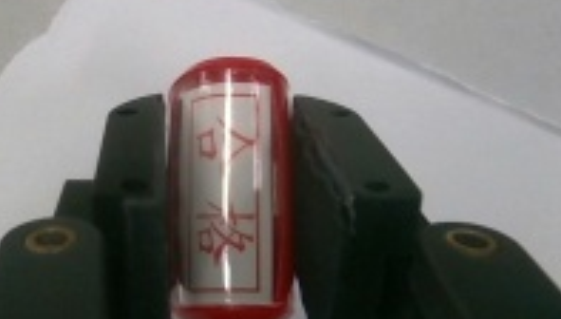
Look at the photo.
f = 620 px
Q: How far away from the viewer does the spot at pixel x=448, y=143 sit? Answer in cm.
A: about 15.8 cm
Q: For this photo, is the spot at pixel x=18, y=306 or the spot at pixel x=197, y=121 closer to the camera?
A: the spot at pixel x=18, y=306
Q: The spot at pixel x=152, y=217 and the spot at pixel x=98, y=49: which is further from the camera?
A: the spot at pixel x=98, y=49
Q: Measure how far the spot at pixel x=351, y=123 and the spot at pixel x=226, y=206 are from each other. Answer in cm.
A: about 2.5 cm
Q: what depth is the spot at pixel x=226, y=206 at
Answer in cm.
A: about 10.4 cm
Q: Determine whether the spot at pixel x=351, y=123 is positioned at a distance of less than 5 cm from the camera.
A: no
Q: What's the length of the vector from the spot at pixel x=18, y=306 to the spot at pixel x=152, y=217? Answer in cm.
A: about 2.4 cm
